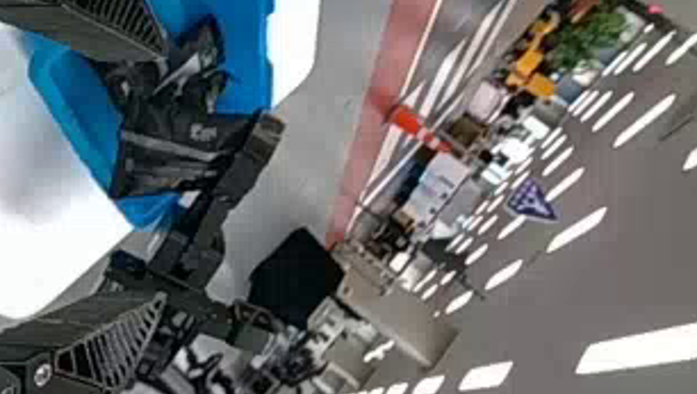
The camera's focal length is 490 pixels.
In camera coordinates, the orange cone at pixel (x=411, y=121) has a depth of 5.2m.
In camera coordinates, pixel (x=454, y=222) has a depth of 9.6m.
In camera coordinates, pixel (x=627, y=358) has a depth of 3.4m.
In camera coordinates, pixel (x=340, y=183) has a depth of 5.7m.
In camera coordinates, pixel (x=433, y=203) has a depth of 8.9m.
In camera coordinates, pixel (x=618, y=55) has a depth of 10.5m.
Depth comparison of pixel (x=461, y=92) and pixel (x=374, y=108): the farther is pixel (x=461, y=92).
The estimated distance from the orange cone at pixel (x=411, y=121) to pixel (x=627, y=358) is 2.9m.
